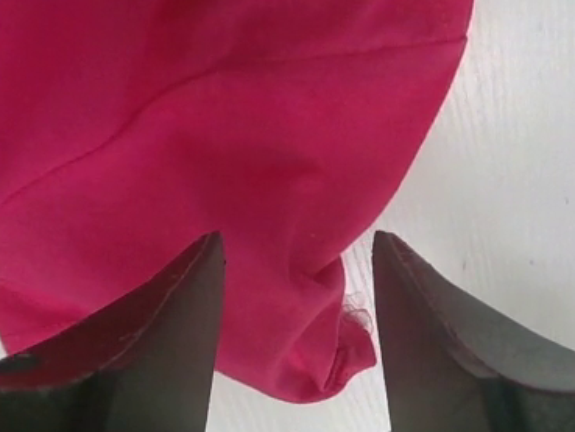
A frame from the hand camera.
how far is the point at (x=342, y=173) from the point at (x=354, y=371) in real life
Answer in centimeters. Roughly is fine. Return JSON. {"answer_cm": 9}
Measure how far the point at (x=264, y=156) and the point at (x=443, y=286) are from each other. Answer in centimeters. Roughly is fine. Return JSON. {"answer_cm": 11}
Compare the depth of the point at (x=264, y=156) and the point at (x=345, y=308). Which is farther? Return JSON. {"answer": "point at (x=345, y=308)"}
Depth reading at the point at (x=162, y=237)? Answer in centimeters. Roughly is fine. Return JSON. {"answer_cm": 20}
